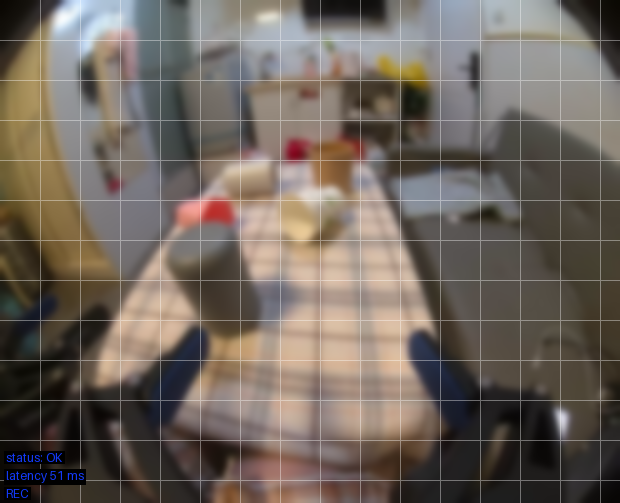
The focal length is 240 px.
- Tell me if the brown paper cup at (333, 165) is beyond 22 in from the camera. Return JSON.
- {"result": false}
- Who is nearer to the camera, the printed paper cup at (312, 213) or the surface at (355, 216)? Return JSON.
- {"result": "printed paper cup at (312, 213)"}
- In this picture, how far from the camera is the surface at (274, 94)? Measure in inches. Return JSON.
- {"result_in": 59.6}
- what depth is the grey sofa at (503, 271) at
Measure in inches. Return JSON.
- {"result_in": 20.0}
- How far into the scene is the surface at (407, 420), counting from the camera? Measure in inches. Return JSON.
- {"result_in": 5.8}
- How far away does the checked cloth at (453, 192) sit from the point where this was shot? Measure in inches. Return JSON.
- {"result_in": 29.8}
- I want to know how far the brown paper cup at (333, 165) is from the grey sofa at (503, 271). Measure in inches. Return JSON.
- {"result_in": 21.8}
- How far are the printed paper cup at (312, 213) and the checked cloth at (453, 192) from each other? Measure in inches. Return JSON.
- {"result_in": 29.0}
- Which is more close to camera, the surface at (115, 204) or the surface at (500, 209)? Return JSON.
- {"result": "surface at (500, 209)"}
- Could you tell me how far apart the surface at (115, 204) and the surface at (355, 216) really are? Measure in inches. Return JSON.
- {"result_in": 51.6}
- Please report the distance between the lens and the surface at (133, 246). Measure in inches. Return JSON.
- {"result_in": 44.8}
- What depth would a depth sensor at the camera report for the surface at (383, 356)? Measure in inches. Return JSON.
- {"result_in": 7.7}
